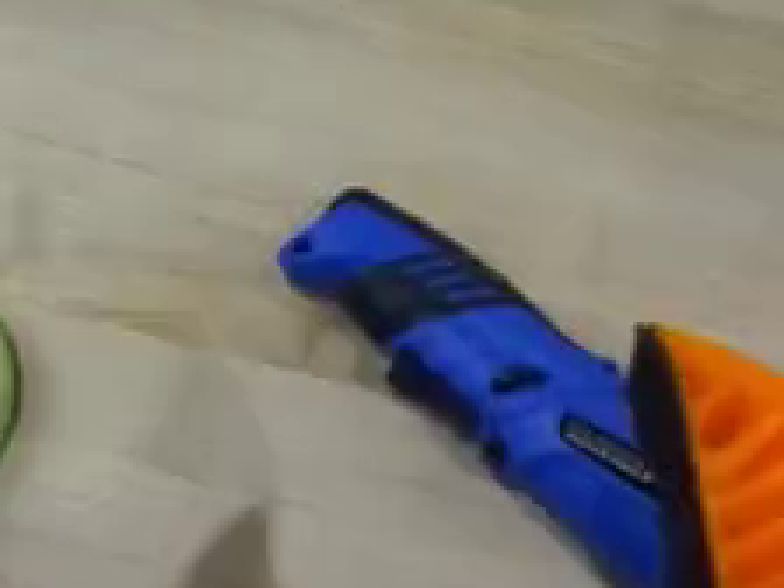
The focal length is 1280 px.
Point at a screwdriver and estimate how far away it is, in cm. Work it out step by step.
Pixel: (484, 362)
Opposite edges: (466, 440), (561, 337)
Span in pixels = √((561 − 466)² + (440 − 337)²) = 140 px
Real span ≈ 4.6 cm
Distance = focal length × real span ÷ span in pixels = 1280 × 4.6 ÷ 140 = 42.1 cm
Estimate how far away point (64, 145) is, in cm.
48.0
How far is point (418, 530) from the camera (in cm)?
43.7
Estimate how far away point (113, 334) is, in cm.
45.7
